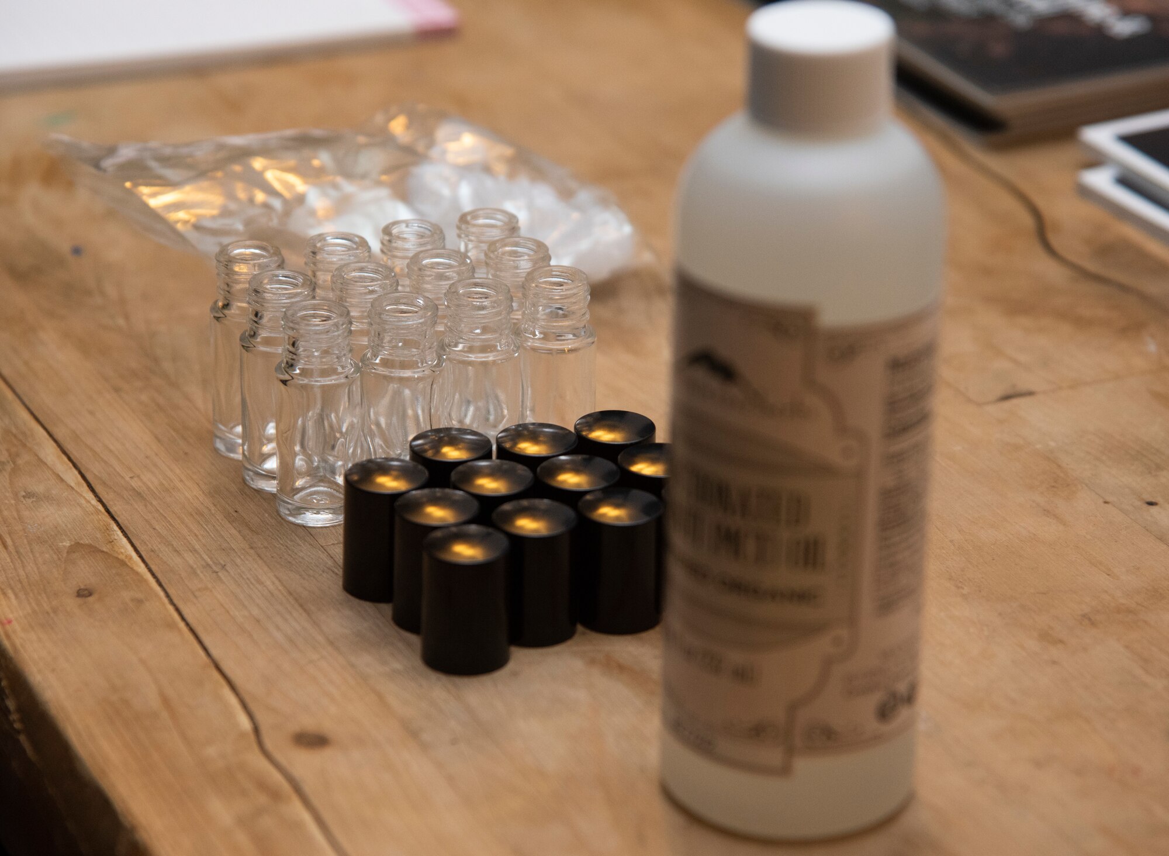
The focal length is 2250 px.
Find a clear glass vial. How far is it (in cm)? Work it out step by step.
Pixel: (263, 368)
Edge pixels: (251, 485), (275, 270)
Apparent size = sqrt((275 - 251)^2 + (485 - 270)^2) = 216 px
Physical size: about 5.2 cm
Depth = focal length * physical size / apparent size = 2250 * 5.2 / 216 = 54.2 cm
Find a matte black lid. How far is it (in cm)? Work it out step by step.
Pixel: (384, 476)
Edge pixels: (345, 476), (425, 475)
Apparent size = sqrt((425 - 345)^2 + (476 - 475)^2) = 80 px
Physical size: about 1.8 cm
Depth = focal length * physical size / apparent size = 2250 * 1.8 / 80 = 50.6 cm
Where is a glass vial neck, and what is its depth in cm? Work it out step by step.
Pixel: (478, 317)
Edge pixels: (474, 351), (481, 277)
Apparent size = sqrt((481 - 474)^2 + (351 - 277)^2) = 74 px
Physical size: about 1.8 cm
Depth = focal length * physical size / apparent size = 2250 * 1.8 / 74 = 54.7 cm
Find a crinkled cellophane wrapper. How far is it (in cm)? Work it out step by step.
Pixel: (353, 188)
Edge pixels: (49, 146), (615, 202)
Apparent size = sqrt((615 - 49)^2 + (202 - 146)^2) = 569 px
Physical size: about 16.5 cm
Depth = focal length * physical size / apparent size = 2250 * 16.5 / 569 = 65.2 cm
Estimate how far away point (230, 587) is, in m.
0.51
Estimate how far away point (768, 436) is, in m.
0.40
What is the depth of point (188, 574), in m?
0.51
